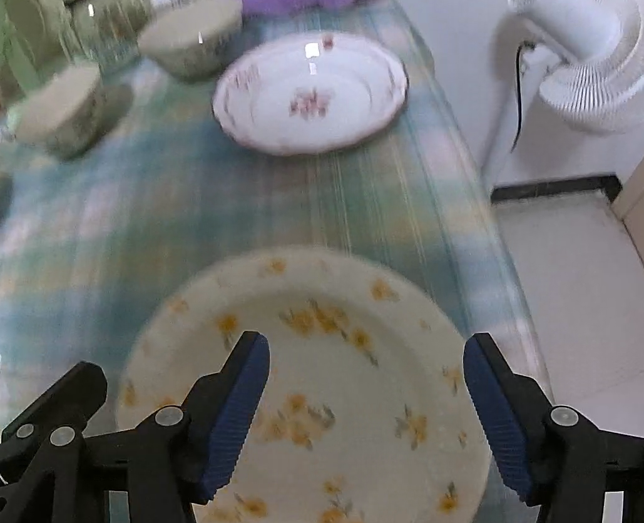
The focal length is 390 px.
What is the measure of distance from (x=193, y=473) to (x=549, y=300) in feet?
3.564

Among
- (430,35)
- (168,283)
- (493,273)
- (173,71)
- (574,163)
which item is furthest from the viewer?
(574,163)

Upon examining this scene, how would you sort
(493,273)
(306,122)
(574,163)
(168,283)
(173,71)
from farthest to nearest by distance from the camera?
(574,163) > (173,71) > (306,122) > (168,283) > (493,273)

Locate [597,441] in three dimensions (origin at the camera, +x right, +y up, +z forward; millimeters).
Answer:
(56, -39, 59)

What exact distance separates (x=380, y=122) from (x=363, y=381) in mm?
190

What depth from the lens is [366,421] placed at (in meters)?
0.200

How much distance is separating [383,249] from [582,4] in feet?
1.423

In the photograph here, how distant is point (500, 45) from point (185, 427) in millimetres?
762

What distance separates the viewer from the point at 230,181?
1.026 feet

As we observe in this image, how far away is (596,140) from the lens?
0.826 m

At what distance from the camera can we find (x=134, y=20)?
48.0 cm

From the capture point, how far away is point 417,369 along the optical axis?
189 mm

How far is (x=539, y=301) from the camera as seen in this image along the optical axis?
937mm

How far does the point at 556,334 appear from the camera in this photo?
88.9 cm

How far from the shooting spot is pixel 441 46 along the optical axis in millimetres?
592

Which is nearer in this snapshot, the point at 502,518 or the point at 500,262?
the point at 502,518

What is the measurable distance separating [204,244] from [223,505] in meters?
0.185

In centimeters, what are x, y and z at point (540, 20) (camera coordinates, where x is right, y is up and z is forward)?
(27.6, 31.3, 36.8)

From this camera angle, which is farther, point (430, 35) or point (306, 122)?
point (430, 35)

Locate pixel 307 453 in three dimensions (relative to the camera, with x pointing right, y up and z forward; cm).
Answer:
(-1.0, -11.0, 20.1)

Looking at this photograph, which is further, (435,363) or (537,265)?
(537,265)

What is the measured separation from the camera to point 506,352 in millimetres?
221

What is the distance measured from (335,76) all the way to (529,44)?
0.323 metres
